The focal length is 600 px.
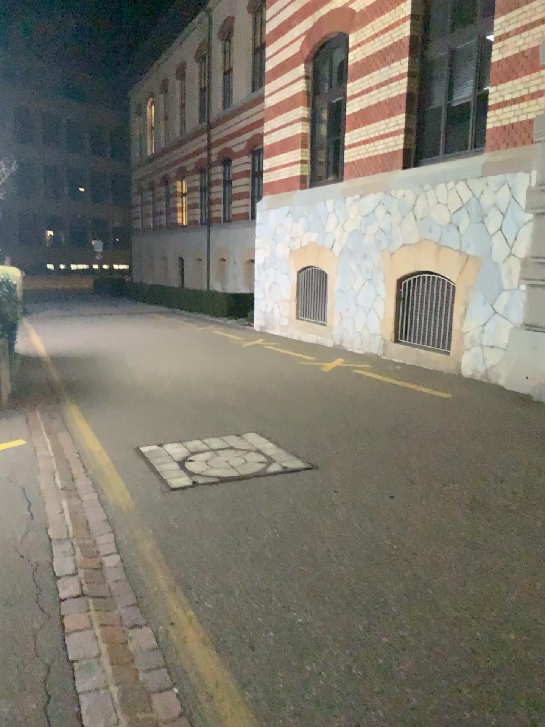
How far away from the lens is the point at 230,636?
244cm

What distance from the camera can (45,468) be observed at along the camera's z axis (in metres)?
4.34

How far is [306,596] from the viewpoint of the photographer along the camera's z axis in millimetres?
2729

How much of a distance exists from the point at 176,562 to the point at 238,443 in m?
1.98

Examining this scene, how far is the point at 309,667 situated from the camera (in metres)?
2.25

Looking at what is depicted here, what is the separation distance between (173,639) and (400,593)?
1030 mm

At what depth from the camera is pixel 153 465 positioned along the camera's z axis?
14.7 feet

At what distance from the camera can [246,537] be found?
10.9 ft

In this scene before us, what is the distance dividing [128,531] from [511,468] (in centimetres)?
269

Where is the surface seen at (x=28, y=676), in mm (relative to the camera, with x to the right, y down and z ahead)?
(-862, 1136, 2145)

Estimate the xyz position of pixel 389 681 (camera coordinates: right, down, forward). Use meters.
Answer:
(0.42, 1.16, 2.16)

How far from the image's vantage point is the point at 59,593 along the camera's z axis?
269cm

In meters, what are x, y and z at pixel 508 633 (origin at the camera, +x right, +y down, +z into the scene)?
(0.96, 1.12, 2.44)

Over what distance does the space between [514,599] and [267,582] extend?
1.11 meters

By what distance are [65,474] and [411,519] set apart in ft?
7.80

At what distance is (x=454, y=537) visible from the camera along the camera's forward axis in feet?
10.8

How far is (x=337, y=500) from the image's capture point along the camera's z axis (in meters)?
3.84
